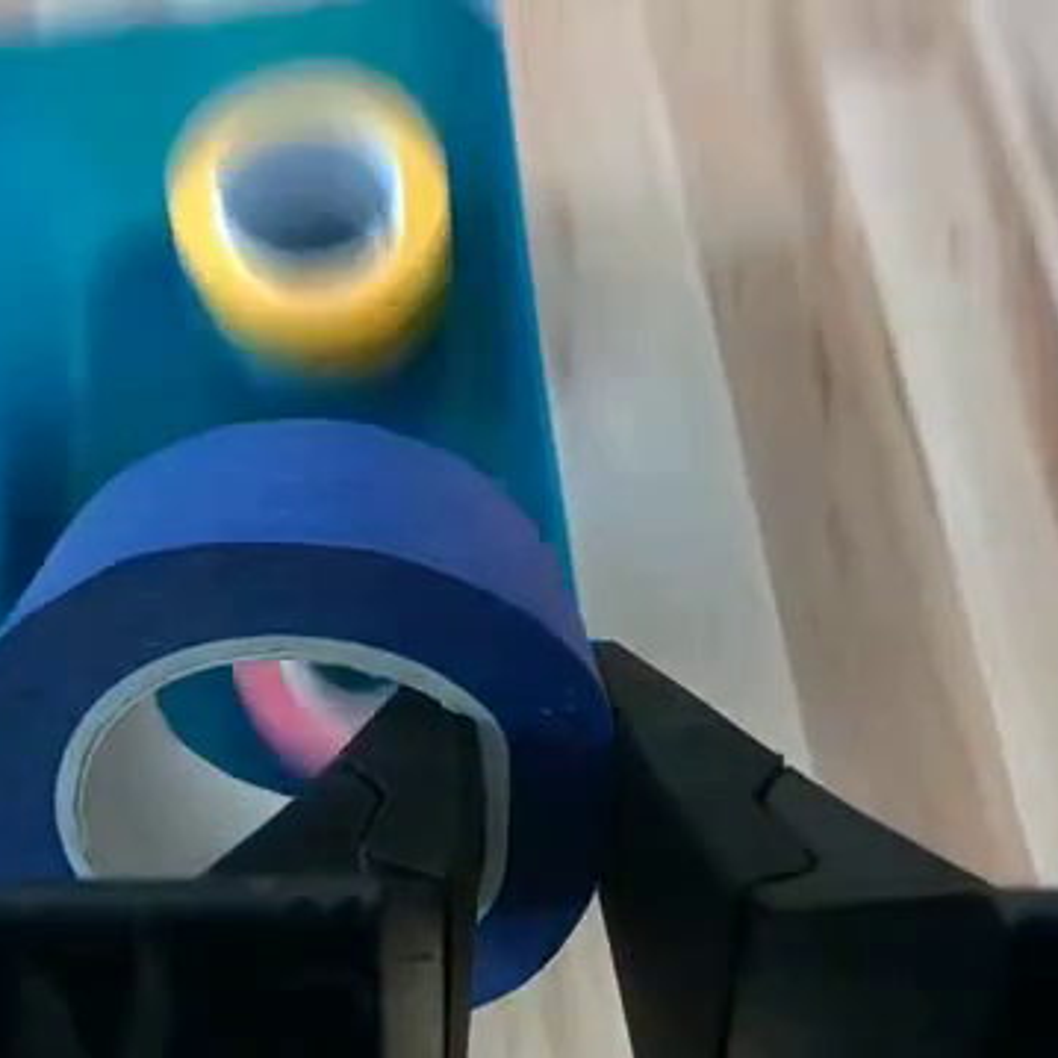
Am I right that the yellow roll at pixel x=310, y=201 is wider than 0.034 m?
yes
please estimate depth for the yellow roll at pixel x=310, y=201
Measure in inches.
About 8.4 in from the camera.
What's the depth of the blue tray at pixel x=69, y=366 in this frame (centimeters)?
24.9 cm, roughly.
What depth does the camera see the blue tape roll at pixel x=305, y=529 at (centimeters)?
Approximately 7.7 cm.
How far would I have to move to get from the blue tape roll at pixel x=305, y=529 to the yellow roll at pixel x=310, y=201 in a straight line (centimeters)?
Approximately 15.5 cm.
